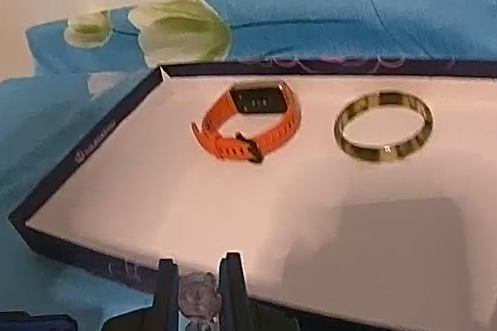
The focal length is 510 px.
Operator: Does a 5 cm opening suffice to grasp the orange watch at (272,96) across its width? Yes or no?
Robot: No.
Operator: Depth to the orange watch at (272,96), please. Answer in cm. Roughly is fine. Just the number.
Robot: 34
